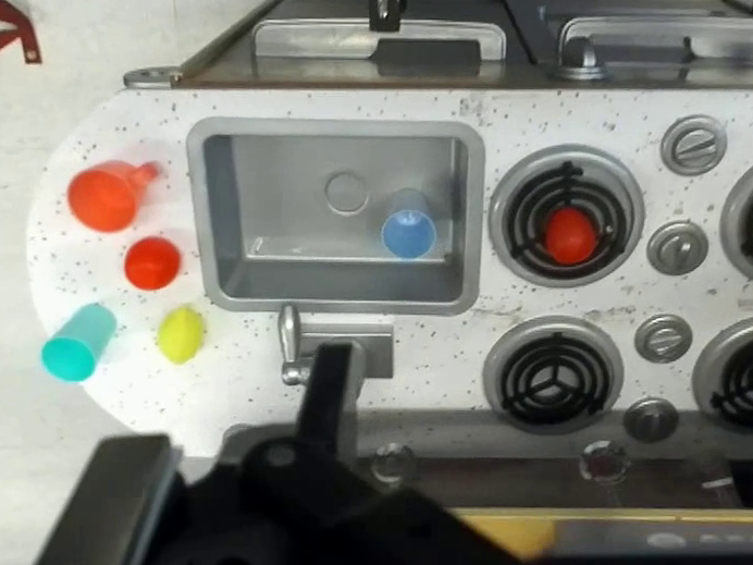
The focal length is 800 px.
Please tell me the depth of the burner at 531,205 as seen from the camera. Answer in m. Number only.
0.678

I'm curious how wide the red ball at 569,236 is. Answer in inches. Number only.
1.8

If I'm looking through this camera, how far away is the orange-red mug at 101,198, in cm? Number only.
64.6

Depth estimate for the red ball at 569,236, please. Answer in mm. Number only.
667

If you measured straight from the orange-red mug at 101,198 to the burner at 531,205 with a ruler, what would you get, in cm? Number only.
35.3

